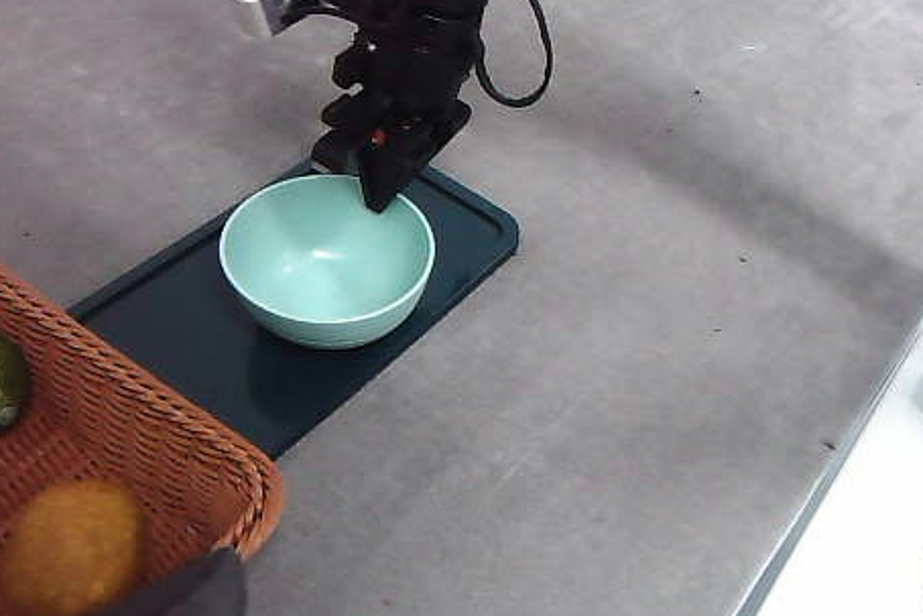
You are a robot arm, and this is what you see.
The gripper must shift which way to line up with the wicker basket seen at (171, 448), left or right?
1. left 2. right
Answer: 1.
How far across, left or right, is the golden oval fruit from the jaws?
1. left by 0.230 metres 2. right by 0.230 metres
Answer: 1.
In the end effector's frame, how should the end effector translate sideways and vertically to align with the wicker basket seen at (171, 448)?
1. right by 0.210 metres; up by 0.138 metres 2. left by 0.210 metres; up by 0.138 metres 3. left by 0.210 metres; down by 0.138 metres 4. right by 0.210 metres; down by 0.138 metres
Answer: 3.
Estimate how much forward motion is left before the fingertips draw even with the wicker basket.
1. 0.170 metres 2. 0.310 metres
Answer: 2.
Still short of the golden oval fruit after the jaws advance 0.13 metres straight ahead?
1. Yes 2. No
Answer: 1.
